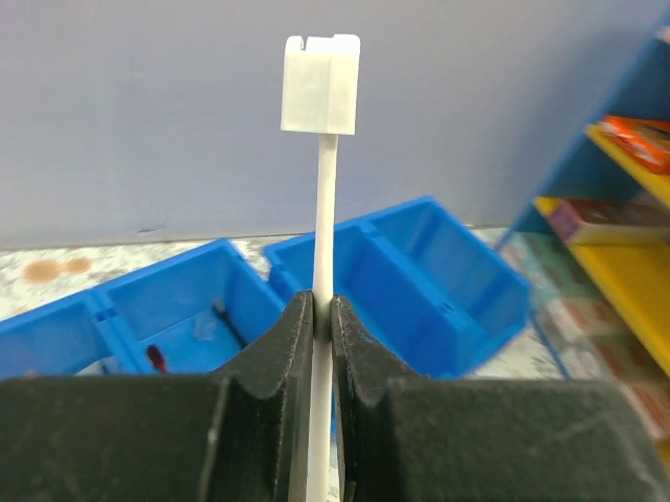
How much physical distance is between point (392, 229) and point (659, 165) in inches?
13.33

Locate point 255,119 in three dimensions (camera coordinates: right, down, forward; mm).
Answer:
(-92, -176, 533)

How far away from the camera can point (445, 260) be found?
0.65 metres

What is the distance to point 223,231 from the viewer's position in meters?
0.65

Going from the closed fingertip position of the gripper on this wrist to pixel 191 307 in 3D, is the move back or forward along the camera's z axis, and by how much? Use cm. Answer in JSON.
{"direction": "forward", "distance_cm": 35.2}

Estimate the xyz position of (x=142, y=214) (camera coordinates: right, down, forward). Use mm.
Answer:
(-260, -57, 579)

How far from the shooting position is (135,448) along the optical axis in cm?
3.0

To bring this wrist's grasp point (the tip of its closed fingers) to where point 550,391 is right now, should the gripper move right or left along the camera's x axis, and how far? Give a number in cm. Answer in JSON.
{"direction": "right", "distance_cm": 2.0}

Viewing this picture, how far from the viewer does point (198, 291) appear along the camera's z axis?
49.1 centimetres

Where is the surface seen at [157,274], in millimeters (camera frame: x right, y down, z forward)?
(-176, 21, 426)

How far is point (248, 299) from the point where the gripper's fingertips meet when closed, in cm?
33.4

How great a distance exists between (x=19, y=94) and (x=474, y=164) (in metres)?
0.66

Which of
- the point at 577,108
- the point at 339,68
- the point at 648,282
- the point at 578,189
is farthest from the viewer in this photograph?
the point at 577,108

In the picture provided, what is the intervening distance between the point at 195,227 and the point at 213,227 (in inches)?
1.06

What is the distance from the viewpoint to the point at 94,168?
0.51 meters

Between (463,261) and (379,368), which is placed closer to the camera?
(379,368)

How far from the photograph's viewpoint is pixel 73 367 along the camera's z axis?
0.42 meters

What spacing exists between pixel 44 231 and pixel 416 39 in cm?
55.2

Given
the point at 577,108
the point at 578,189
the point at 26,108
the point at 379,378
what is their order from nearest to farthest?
the point at 379,378
the point at 26,108
the point at 578,189
the point at 577,108

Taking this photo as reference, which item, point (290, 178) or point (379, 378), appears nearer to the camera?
point (379, 378)

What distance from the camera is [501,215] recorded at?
2.869 feet

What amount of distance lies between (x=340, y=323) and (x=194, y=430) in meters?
0.08

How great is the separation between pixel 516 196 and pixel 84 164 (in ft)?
2.52

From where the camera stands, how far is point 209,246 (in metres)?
0.46

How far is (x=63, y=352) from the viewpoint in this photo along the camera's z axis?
400 millimetres

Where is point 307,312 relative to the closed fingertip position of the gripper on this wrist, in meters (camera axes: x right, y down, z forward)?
(-0.005, -0.001, -0.024)

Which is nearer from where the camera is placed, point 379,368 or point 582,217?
point 379,368
